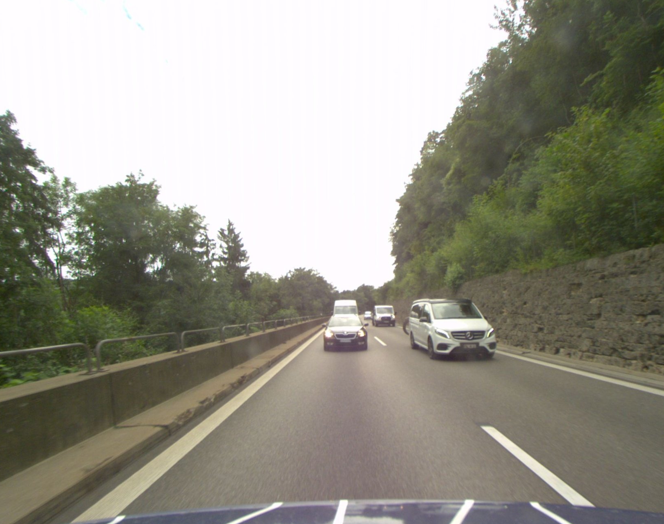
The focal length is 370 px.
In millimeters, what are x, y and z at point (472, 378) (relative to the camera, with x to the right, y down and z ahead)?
(3354, 2753, 8398)

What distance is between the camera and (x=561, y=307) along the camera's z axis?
11232 mm

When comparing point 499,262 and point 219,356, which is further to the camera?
point 499,262

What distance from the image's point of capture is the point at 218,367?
8.59 m

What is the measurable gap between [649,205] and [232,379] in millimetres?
10725

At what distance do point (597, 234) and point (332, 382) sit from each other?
8.61 m

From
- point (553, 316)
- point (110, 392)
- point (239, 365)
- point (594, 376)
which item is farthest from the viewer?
point (553, 316)

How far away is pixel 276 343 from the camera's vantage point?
15626 millimetres

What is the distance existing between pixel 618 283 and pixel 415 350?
23.8 ft

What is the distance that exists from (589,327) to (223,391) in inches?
371

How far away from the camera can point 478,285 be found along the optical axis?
765 inches

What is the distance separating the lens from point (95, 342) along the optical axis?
12387 mm

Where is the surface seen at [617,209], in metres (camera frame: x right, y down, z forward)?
(7.38, -1.30, 9.63)

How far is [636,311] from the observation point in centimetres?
820

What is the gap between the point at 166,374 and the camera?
615cm

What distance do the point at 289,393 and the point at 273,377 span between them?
2.09 meters

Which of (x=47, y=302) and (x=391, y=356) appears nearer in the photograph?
(x=47, y=302)

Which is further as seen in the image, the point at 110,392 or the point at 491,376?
the point at 491,376

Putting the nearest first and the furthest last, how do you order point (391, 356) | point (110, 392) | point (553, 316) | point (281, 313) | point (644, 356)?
point (110, 392)
point (644, 356)
point (553, 316)
point (391, 356)
point (281, 313)

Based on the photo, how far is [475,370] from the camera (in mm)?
9365

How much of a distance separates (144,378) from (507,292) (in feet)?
47.2

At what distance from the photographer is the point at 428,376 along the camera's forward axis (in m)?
8.89

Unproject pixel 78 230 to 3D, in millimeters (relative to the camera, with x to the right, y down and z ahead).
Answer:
(-16256, -1862, 25068)
